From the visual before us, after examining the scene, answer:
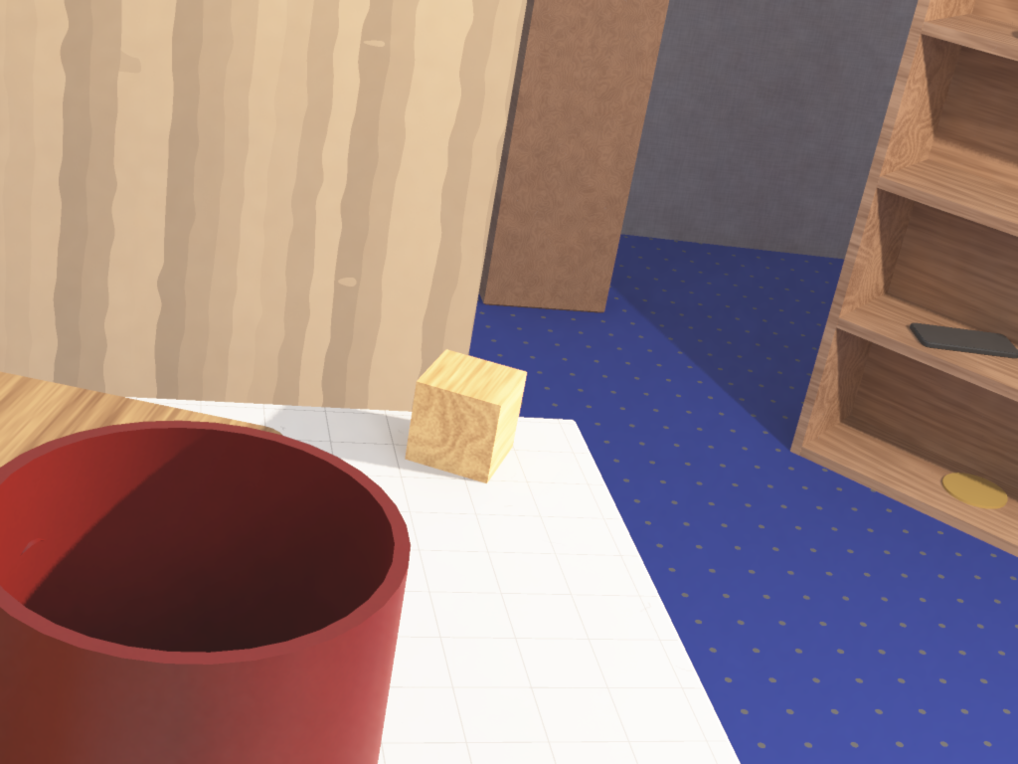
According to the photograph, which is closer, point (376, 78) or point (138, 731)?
point (138, 731)

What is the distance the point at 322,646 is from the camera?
0.230 m

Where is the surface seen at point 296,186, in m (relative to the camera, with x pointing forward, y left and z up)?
(0.755, 0.113, 0.104)

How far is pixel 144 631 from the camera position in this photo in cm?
30.4

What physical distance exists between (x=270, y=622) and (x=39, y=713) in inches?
3.15

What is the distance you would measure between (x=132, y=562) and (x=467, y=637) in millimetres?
155

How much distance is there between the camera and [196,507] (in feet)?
0.964

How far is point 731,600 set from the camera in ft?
5.546

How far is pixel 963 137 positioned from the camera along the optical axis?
77.28 inches

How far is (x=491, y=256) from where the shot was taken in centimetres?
233.1

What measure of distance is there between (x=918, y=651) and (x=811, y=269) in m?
1.269

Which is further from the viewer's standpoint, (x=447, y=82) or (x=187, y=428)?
(x=447, y=82)

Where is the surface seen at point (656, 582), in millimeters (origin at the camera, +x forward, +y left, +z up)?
(1699, -177, -240)

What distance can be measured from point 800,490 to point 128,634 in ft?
5.690

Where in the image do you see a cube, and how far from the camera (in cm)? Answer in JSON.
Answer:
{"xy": [464, 415], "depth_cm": 50.6}

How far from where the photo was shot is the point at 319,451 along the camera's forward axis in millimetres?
285

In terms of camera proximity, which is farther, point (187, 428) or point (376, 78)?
point (376, 78)

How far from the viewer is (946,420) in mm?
2086
